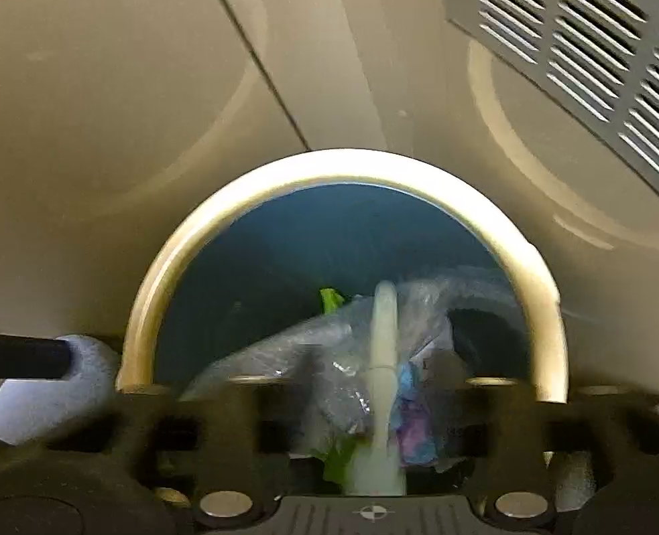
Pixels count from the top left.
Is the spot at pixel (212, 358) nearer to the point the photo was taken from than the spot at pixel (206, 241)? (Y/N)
N
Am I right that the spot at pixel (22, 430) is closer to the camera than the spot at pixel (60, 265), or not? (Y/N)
Y
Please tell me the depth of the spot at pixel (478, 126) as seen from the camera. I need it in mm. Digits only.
281
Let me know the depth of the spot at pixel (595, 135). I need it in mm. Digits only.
181
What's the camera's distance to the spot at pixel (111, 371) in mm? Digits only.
362
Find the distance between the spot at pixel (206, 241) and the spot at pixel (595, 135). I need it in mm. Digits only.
263
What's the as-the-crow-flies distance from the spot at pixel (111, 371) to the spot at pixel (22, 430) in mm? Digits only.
91
